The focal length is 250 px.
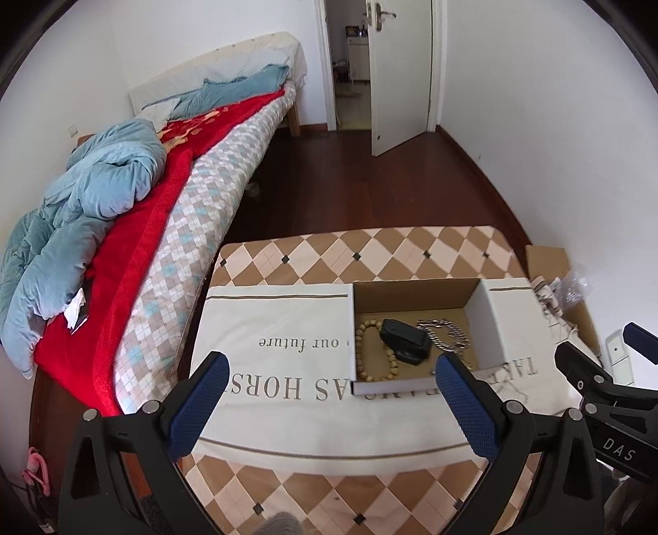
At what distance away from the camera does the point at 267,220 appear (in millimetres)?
1210

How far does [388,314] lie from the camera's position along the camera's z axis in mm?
350

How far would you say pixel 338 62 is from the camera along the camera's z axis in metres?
3.14

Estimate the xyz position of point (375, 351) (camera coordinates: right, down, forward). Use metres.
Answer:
(0.058, 0.095, 0.320)

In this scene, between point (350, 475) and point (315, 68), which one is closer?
point (350, 475)

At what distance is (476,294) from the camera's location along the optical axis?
0.30 m

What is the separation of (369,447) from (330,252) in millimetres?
307

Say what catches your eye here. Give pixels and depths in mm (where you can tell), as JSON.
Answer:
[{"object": "door", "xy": [401, 74], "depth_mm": 1201}, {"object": "open cardboard box", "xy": [489, 321], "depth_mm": 270}, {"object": "thick silver chain", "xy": [446, 336]}, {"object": "wooden bead bracelet", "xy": [372, 350]}, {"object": "black watch band", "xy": [404, 339]}, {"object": "cloth", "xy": [271, 371], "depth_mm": 315}]

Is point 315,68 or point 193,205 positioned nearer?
point 193,205

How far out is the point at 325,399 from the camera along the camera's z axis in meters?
0.29

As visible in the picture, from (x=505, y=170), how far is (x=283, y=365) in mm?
1406

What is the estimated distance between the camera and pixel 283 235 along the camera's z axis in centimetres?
113.1

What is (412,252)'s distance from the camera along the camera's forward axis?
418 millimetres

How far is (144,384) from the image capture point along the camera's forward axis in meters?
0.30

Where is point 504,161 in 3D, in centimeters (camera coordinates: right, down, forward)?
(92.9, -62.9, 100.9)

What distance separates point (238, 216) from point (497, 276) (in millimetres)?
1223

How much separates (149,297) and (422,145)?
194.4 cm

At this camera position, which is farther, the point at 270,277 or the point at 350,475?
the point at 270,277
